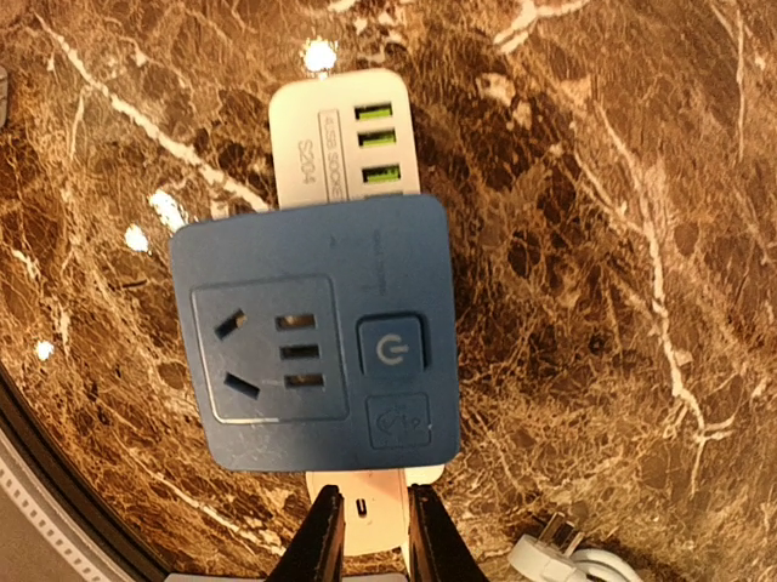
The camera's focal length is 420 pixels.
<question>If you ran a tape measure from the lens to each object, which of the blue plug or the white power strip would give the larger reading?
[A] the white power strip
[B] the blue plug</question>
<answer>A</answer>
<question>If you index the photo as a matrix with rows counted from the top, does the white power strip sit in a later row than the blue plug?
[A] no
[B] yes</question>
<answer>A</answer>
<question>Suppose the white power strip and the blue plug were shifted, keeping their distances from the camera, so it looked straight through both. Which would be at the back, the blue plug or the white power strip?
[A] the white power strip
[B] the blue plug</question>
<answer>A</answer>
<question>In top-left-origin pixel coordinates, is the y of the blue plug minus the y of the white power strip positive or negative?
[A] positive
[B] negative</question>
<answer>A</answer>
